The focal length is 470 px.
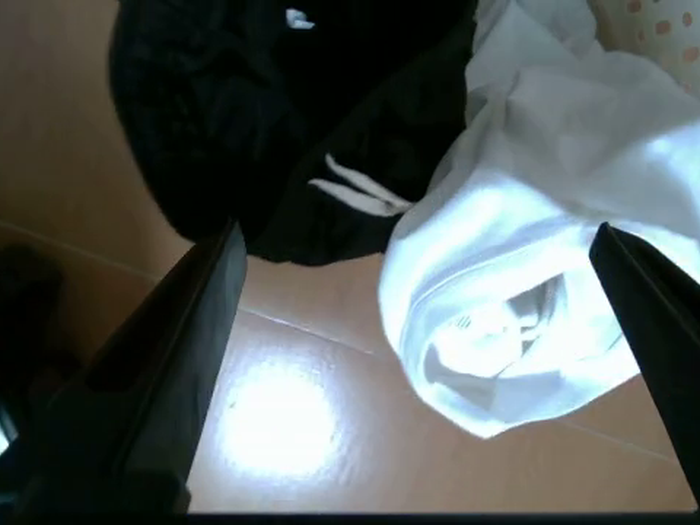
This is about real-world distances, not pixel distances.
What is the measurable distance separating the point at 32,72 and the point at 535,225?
661 millimetres

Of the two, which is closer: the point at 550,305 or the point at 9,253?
the point at 550,305

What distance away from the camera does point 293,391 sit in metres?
0.697

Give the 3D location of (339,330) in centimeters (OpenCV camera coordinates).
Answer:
(-1.4, 9.6, 67.5)

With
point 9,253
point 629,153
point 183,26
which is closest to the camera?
point 629,153

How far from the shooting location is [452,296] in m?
0.293

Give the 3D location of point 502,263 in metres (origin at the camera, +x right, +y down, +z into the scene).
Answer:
(0.087, 0.000, 0.265)

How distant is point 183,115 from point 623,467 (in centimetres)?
77.9

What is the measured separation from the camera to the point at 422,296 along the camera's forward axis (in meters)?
0.302

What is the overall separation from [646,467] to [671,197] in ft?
2.152

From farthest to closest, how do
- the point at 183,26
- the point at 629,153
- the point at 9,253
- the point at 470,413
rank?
the point at 9,253 > the point at 470,413 > the point at 183,26 > the point at 629,153

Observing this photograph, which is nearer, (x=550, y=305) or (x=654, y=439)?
(x=550, y=305)

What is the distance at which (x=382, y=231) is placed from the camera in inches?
11.53

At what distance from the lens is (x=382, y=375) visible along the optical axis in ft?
2.254

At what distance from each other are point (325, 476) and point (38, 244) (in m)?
0.520

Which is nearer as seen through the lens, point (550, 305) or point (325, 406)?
point (550, 305)

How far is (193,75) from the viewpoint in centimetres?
30.2

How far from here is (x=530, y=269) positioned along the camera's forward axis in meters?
0.259

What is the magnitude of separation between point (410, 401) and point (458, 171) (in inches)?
19.57

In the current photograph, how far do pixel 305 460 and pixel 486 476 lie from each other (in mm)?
279

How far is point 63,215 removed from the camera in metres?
0.660

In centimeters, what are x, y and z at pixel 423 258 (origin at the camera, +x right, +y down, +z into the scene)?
(4.5, -0.2, 28.7)

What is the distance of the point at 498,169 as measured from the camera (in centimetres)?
24.6
